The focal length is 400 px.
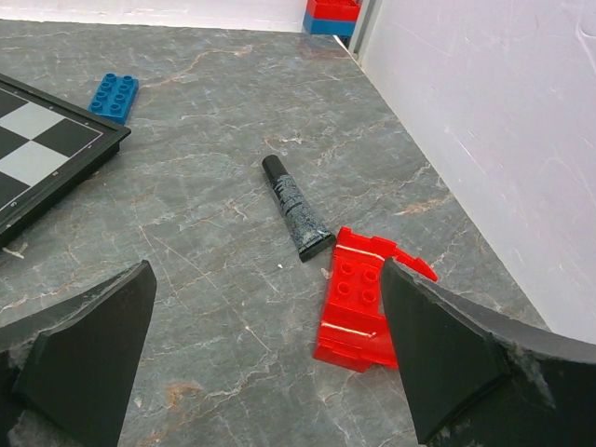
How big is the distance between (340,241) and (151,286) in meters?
0.168

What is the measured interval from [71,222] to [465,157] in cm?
37.1

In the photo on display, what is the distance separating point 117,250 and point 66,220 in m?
0.045

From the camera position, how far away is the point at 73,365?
0.084m

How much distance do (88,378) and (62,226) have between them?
208mm

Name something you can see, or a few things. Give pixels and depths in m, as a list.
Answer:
- blue brick [113,96]: 0.353 m
- black tube [295,207]: 0.300 m

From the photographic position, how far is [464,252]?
329 mm

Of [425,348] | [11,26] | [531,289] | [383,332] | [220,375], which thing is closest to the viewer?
[425,348]

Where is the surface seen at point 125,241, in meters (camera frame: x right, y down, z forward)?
(-0.118, 0.012, 0.267)

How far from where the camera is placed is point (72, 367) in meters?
0.084

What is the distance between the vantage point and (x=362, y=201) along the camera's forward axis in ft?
1.127

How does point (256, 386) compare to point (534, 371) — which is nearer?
point (534, 371)

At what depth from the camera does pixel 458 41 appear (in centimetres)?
42.1

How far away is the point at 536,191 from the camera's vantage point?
1.158 feet

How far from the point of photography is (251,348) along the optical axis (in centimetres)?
23.8

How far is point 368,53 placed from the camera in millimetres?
577

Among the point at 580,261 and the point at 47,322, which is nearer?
the point at 47,322

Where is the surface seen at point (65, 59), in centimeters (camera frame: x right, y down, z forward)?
(-23.7, -16.8, 39.3)
